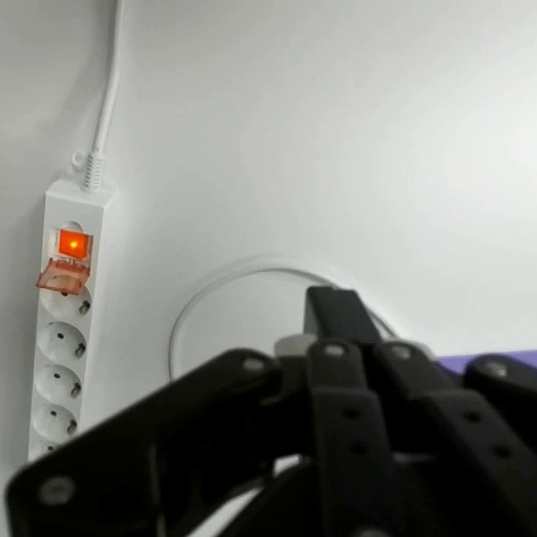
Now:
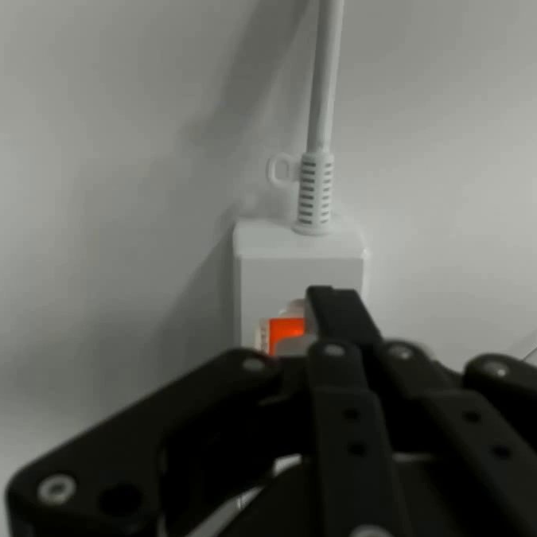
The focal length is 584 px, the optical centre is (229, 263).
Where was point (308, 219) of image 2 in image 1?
[87, 184]
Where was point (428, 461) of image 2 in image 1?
on the gripper
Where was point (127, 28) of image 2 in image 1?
[17, 69]
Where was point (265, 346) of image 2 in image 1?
[54, 241]
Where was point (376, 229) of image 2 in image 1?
[132, 198]
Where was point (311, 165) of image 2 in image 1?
[91, 158]
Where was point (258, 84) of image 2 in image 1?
[78, 112]
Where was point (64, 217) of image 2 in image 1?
out of view
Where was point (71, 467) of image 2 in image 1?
on the gripper
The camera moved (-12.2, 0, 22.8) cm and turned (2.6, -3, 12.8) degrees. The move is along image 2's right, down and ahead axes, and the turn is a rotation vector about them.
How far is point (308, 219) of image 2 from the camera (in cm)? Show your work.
In image 1: (87, 184)
Lens distortion: small
Corrected for the turn = (87, 184) rotated by (-2.6, 3, -12.8) degrees = (108, 241)
Parallax in x = 108 − 308 = -200 px
Pixels from centre = 108 − 229 = -121 px
Depth = (focal length × move right − pixels from centre × move ahead) / parallax = (584 × (-12.2) − (-121) × 22.8) / (-200) = (-7124.8 − (-2758.8)) / (-200) = -4366 / (-200) = 21.8 cm
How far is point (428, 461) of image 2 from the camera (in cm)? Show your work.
In image 1: it moves with the camera, so can't triangulate
Depth by eye ≈ 9.7 cm
